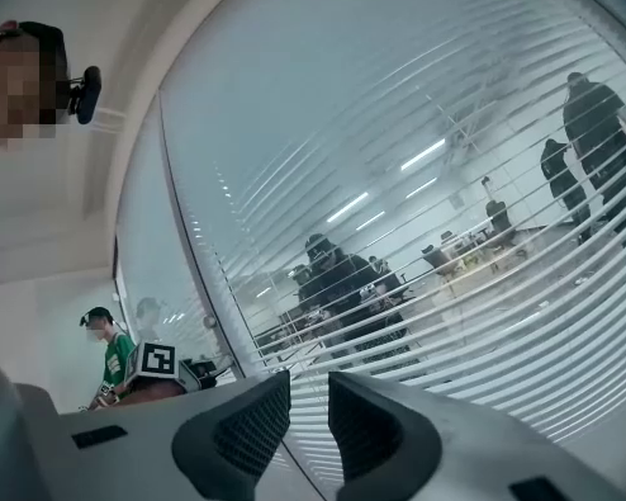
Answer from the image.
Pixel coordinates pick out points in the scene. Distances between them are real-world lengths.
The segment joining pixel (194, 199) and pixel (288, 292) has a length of 0.317 m.
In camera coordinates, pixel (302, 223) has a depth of 0.277 m.
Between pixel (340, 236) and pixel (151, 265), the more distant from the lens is pixel (151, 265).
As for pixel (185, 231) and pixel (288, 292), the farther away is pixel (185, 231).
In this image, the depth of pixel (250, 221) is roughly 0.318 m.
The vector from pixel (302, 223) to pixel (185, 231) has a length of 0.308 m.
